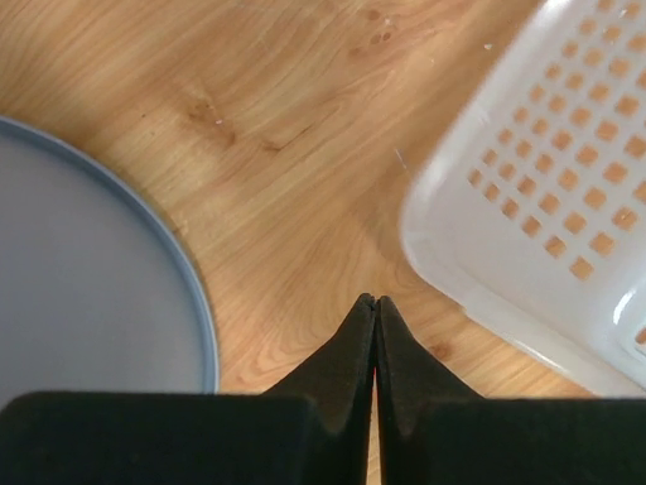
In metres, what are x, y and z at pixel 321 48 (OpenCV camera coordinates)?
(-0.001, -0.091, 0.255)

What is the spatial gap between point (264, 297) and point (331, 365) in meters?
0.192

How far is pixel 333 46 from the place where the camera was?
25.5cm

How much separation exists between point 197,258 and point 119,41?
0.105 m

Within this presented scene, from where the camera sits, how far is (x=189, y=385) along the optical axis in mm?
282

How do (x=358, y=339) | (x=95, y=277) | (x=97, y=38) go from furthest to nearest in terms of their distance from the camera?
(x=95, y=277) → (x=97, y=38) → (x=358, y=339)

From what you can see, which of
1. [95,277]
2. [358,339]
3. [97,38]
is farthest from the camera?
[95,277]

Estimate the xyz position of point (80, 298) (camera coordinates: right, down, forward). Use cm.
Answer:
(-11.6, 2.7, 27.3)

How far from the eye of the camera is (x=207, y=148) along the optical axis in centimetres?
26.3

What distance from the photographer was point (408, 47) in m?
0.256

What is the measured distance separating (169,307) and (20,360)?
7.6 cm

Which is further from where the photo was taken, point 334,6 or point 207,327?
point 207,327

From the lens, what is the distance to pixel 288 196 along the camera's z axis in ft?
0.889

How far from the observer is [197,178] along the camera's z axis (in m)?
0.267

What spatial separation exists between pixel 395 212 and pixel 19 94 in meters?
0.180

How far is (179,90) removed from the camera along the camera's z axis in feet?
0.840

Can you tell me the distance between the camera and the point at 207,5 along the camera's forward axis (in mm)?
248

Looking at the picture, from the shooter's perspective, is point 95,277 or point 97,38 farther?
point 95,277

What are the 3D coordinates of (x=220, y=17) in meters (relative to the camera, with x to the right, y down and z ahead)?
(-0.046, -0.102, 0.249)

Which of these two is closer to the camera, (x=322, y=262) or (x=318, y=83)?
(x=318, y=83)

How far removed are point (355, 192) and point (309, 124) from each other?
0.131 ft

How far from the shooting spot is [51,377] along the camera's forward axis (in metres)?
0.281

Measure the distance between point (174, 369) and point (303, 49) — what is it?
0.168 m
